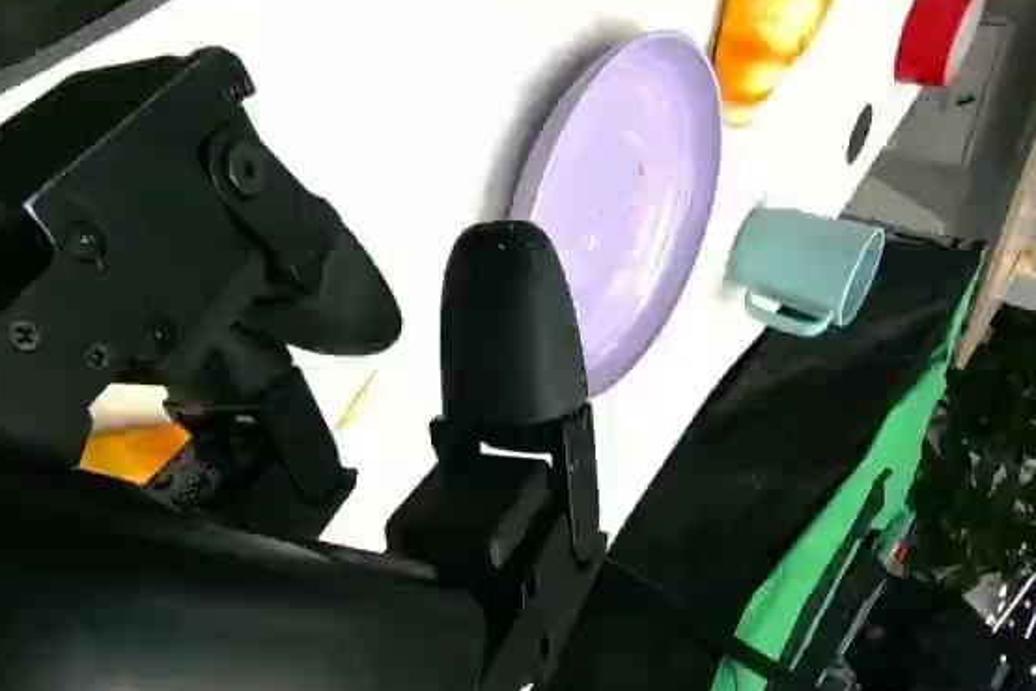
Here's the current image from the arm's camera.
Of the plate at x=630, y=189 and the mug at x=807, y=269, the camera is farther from the mug.
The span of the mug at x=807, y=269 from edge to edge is 11.5 cm.
